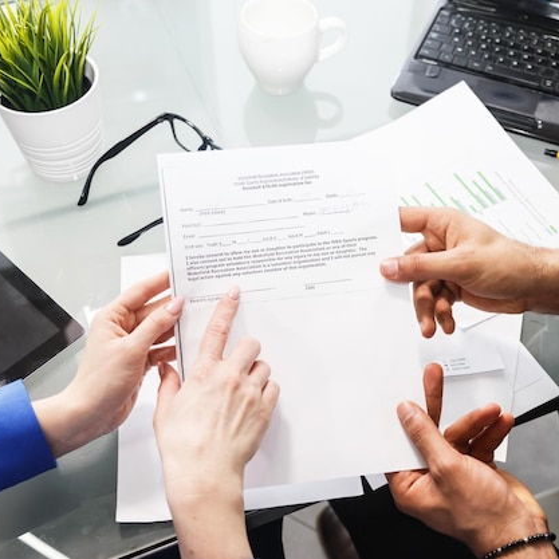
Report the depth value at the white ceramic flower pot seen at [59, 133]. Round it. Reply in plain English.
From the lens, the white ceramic flower pot seen at [59, 133] is about 106cm away.
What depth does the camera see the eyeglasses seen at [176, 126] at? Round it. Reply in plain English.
From where the picture was taken, the eyeglasses seen at [176, 126] is about 117cm away.
